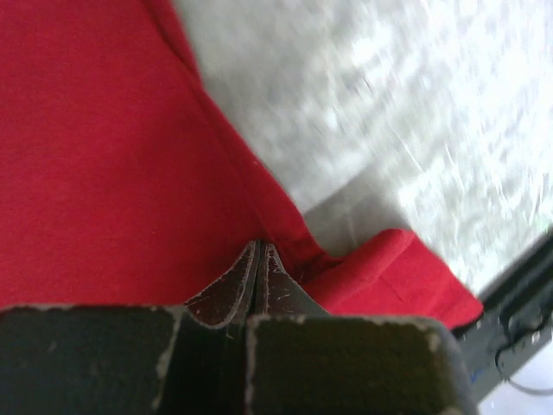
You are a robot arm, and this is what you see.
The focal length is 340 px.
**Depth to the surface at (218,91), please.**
about 119 millimetres

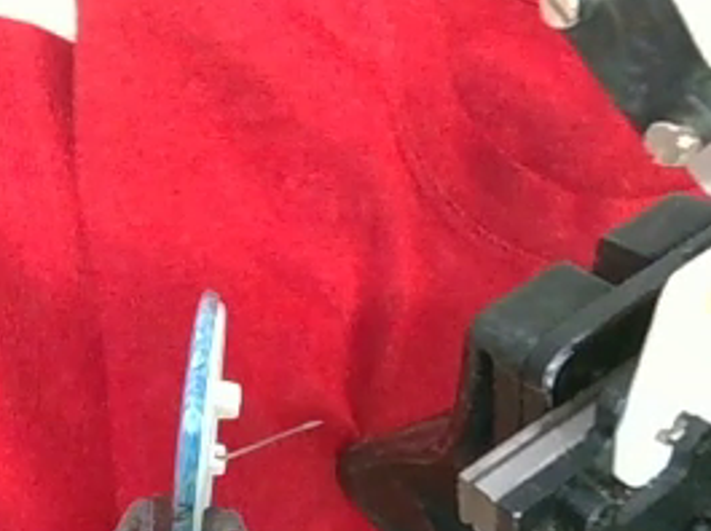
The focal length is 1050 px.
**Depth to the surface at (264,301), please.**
about 245 millimetres

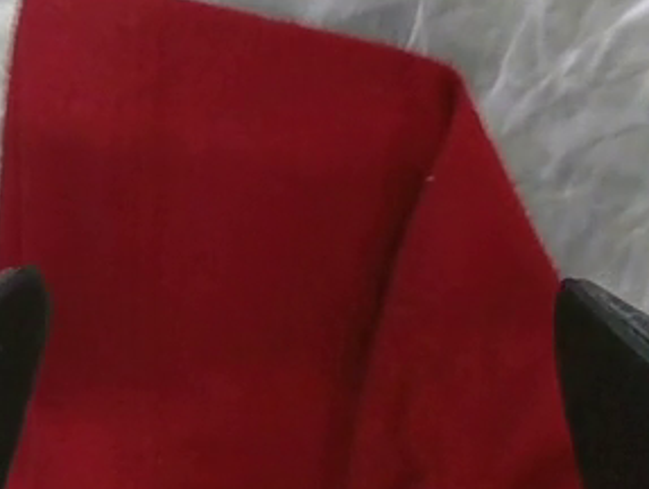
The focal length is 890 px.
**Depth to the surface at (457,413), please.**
about 187 millimetres

